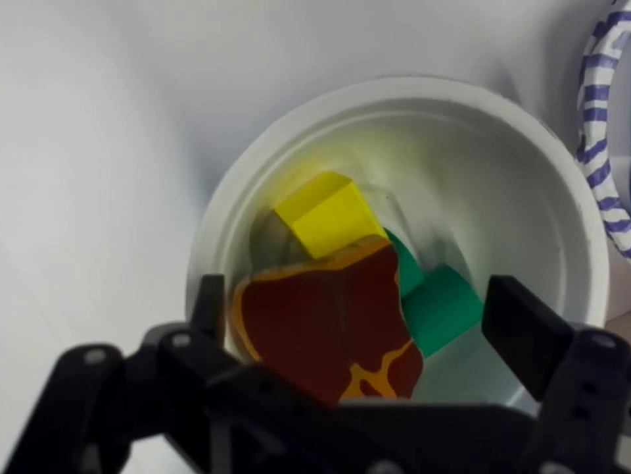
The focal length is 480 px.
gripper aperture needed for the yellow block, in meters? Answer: 0.03
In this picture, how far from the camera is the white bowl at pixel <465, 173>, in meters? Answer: 0.20
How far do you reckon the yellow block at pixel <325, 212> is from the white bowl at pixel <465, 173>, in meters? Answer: 0.06
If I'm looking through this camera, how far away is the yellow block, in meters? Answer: 0.19
